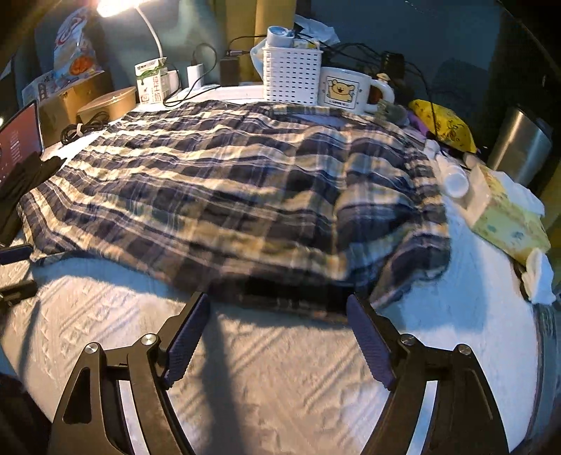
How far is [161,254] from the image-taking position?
0.402 feet

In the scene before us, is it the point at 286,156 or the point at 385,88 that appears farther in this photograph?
the point at 385,88

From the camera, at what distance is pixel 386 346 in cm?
6.6

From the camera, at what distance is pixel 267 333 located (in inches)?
4.31

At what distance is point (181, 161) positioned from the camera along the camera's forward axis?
0.177m

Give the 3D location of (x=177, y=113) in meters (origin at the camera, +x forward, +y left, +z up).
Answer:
(0.256, 0.152, 0.186)

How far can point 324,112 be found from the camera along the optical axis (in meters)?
0.209

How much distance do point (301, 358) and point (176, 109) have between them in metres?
0.355

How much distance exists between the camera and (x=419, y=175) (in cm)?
13.6

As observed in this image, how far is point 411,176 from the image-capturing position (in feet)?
0.462

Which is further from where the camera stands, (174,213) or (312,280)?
(174,213)

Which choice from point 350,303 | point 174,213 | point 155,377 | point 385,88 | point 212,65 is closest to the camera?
point 155,377

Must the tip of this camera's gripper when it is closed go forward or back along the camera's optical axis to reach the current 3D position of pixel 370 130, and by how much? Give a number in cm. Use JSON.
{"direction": "forward", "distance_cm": 4.9}

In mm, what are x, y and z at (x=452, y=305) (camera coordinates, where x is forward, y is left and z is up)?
(115, -127, -49)

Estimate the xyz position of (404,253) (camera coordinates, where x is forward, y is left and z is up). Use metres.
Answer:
(0.108, -0.071, -0.009)

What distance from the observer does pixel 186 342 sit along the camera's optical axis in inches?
3.05

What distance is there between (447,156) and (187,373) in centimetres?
42.3

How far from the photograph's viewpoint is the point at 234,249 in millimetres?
122

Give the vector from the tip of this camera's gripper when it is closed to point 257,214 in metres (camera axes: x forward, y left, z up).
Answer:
(0.006, 0.015, 0.051)

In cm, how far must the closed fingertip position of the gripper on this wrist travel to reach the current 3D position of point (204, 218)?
7.0

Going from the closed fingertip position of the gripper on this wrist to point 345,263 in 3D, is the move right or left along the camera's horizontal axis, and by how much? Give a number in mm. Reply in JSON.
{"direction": "right", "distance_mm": 35}

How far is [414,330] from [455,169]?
192mm

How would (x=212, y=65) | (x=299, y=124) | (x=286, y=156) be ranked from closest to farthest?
1. (x=286, y=156)
2. (x=299, y=124)
3. (x=212, y=65)

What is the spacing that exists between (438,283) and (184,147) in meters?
0.262

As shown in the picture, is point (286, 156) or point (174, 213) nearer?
point (174, 213)

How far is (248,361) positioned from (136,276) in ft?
0.310

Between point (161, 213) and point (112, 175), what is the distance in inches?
4.60
